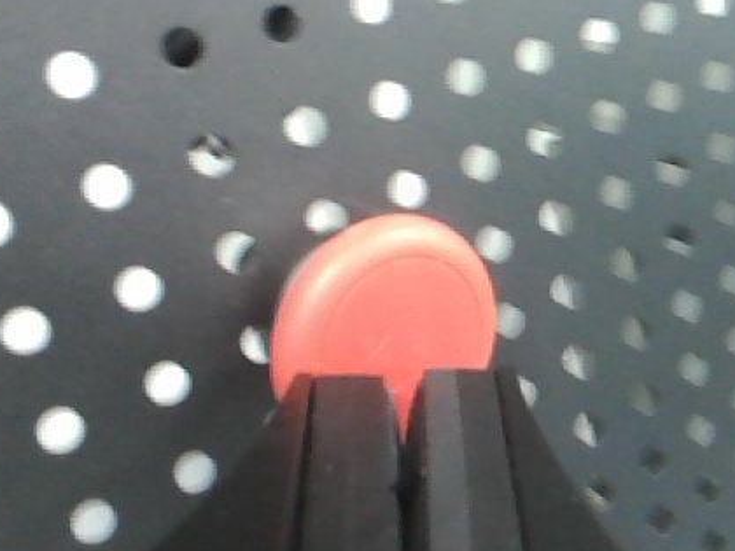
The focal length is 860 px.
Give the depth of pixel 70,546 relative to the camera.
The z-distance from the camera to pixel 70,546 is 139 mm.

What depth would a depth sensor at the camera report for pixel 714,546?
The camera's distance to pixel 714,546 comes out to 210 mm.

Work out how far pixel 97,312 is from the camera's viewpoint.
Seen from the camera, pixel 97,312 lies at a depth of 132 mm.

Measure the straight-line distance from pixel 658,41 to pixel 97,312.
As the crow flies, pixel 658,41 to pixel 97,312 is 117 mm.

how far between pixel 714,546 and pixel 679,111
Straight-line distance, pixel 714,546 to pixel 679,111: 107 mm.

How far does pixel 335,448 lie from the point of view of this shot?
The estimated depth of pixel 335,448 from the camera is 95 mm.

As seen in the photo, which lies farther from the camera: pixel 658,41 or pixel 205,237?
Seen from the camera, of pixel 658,41 and pixel 205,237 the further one is pixel 658,41.

